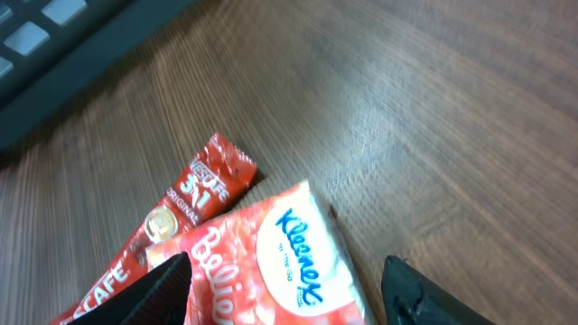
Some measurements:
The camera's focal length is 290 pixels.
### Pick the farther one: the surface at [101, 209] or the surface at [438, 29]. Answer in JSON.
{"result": "surface at [101, 209]"}

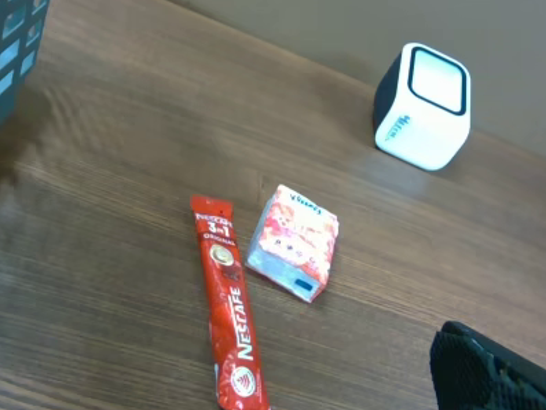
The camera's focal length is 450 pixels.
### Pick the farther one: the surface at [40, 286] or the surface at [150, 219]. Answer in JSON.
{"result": "surface at [150, 219]"}

